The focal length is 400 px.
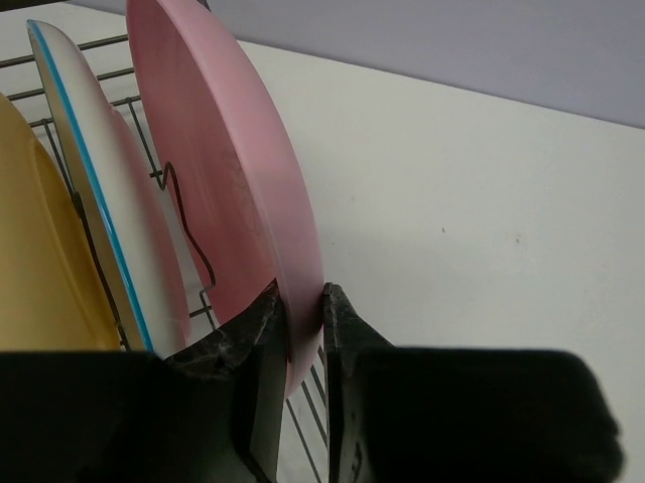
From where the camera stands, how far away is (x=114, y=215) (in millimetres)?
118

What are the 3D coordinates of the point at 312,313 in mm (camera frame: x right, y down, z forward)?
(-3, 22, 127)

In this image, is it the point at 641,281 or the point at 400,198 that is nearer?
the point at 400,198

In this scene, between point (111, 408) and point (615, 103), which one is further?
point (615, 103)

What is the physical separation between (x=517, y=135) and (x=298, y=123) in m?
0.225

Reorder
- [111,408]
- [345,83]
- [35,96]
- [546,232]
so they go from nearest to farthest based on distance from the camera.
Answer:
[111,408] → [35,96] → [345,83] → [546,232]

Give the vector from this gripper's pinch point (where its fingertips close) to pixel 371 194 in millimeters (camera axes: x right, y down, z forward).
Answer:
(50, -62, 206)

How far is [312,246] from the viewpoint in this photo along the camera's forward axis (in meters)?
0.125

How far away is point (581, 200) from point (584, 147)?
0.059 meters

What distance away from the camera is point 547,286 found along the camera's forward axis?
1.271 feet

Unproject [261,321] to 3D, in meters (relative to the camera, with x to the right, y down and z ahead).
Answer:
(-0.015, 0.019, 0.100)

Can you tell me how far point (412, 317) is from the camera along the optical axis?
351 millimetres

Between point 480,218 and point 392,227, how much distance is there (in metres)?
0.091

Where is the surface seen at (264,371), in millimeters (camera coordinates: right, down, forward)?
(-12, 27, 84)

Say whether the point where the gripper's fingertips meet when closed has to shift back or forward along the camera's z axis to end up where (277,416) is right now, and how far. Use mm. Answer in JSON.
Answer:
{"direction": "back", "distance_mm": 41}

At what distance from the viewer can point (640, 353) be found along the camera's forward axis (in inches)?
15.90

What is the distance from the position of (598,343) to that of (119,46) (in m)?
0.520

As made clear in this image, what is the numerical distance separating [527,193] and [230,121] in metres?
0.368

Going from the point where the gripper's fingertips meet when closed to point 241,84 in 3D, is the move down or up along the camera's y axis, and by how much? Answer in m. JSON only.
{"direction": "up", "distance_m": 0.064}

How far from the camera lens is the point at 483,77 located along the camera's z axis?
1.232 feet

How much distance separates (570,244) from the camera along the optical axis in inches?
15.71

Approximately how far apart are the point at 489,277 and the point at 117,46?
15.03 inches

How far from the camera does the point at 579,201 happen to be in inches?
16.04

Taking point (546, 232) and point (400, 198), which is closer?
point (400, 198)

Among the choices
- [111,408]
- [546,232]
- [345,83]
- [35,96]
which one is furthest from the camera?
[546,232]

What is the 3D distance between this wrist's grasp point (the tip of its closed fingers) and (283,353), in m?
0.036

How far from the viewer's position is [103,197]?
0.384ft
